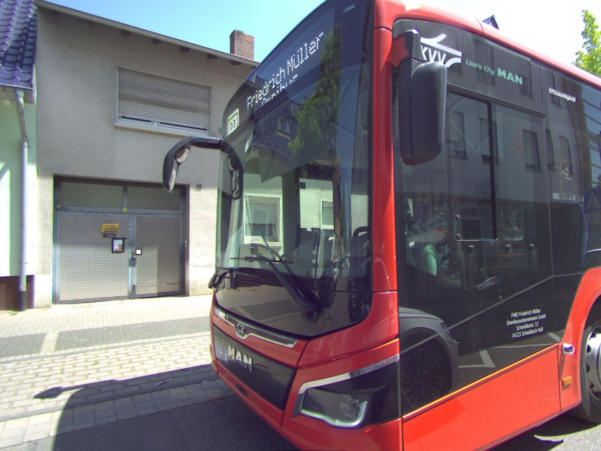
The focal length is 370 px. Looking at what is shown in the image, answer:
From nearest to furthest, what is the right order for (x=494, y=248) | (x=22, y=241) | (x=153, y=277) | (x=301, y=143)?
(x=494, y=248), (x=301, y=143), (x=22, y=241), (x=153, y=277)

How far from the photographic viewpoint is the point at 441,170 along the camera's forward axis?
2.02 meters

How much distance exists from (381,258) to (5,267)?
8.27 metres

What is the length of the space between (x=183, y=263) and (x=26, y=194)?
142 inches

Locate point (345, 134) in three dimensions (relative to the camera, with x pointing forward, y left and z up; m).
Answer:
(2.63, -0.32, 0.62)

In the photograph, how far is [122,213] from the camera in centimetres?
897

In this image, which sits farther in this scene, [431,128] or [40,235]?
[40,235]

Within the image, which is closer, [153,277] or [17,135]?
[17,135]

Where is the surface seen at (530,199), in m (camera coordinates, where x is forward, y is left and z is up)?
(2.66, -1.67, 0.18)

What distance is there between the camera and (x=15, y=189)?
24.8 ft

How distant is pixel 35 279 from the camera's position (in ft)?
25.4

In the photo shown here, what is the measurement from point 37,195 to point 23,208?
14.5 inches

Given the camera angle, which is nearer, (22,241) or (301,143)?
(301,143)

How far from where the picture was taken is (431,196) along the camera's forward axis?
2.05 metres

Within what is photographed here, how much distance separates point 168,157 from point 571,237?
8353mm

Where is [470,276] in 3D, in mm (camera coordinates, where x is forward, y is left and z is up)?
(2681, -1240, -358)

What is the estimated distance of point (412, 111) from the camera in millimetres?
1999

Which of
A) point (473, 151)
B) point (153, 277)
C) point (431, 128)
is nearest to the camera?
point (473, 151)

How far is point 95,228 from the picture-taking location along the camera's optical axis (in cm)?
863

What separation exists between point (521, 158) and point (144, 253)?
8.63 metres

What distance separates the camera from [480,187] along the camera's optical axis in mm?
2723

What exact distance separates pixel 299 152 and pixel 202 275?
7.09m

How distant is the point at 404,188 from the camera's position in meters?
2.03
